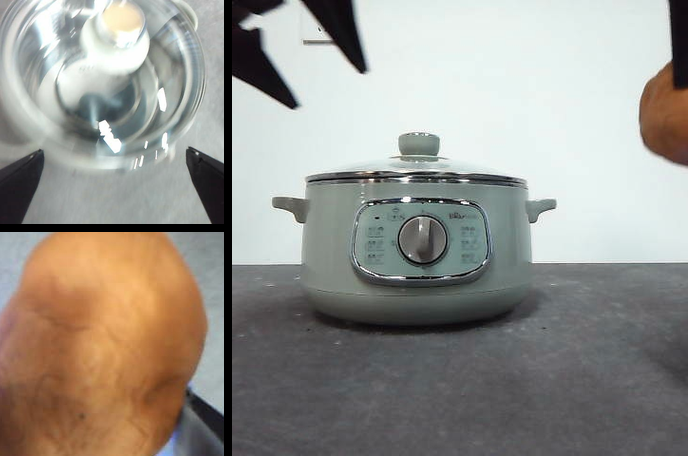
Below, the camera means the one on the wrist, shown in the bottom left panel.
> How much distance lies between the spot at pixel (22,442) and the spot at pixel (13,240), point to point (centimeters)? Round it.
20 centimetres.
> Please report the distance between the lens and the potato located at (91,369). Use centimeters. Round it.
10 centimetres.
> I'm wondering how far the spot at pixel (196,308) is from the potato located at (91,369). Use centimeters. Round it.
3 centimetres.
